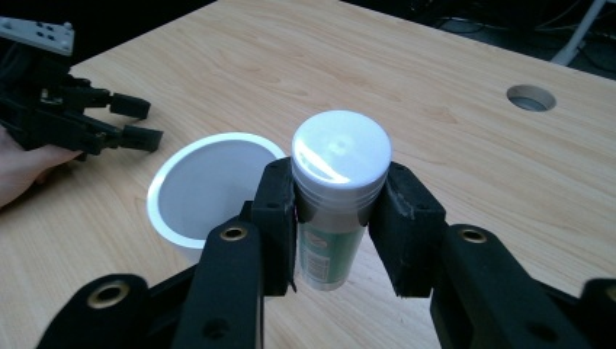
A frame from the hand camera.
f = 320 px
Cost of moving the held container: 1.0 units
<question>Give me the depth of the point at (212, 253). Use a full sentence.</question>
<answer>The point at (212, 253) sits 65 mm from the camera.</answer>
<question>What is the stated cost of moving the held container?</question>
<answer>The stated cost of moving the held container is 1.0 units.</answer>
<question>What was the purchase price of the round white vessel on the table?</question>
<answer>The purchase price of the vessel cannot be determined from the photograph.</answer>
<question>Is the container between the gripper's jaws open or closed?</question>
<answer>The container is closed with a lid.</answer>
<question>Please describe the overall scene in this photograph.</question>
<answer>A black gripper is holding a small cylindrical container with a white top above a light wood-grain table. A round white vessel is nearby, and part of a hand and another black gripper are visible at the left. The table has a round hole near its far edge, with a dark area beyond it.</answer>
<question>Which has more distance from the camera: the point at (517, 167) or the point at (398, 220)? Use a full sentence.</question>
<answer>Between the point at (517, 167) and the point at (398, 220), the one that lies farther from the camera is the point at (517, 167).</answer>
